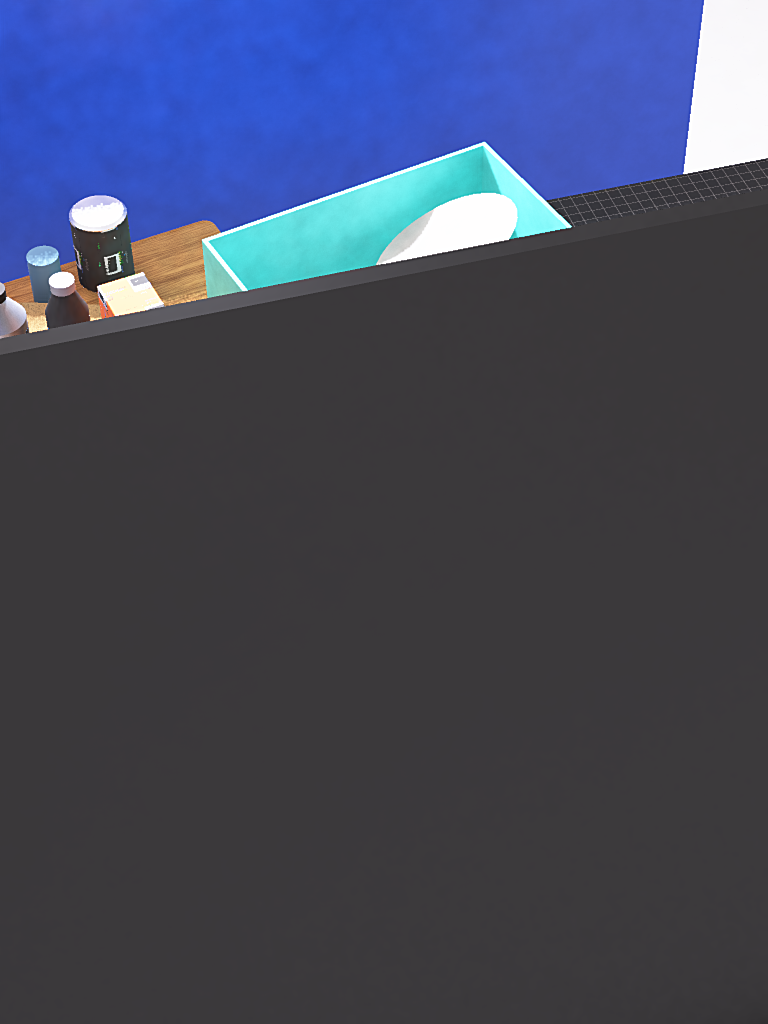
Question: More than 3.2 metres between the camera and the can located at (101,241)? Return a boolean.
Answer: false

Question: What depth would a depth sensor at the camera report for the cylinder located at (42,270) (meters)? Leave out the unit.
Answer: 2.50

Question: Of the two, pixel (244,263) and pixel (472,623), which is closest to the camera?
Answer: pixel (472,623)

Question: Are the camera and pixel (745,177) separated by more than 5 metres? Return a boolean.
Answer: false

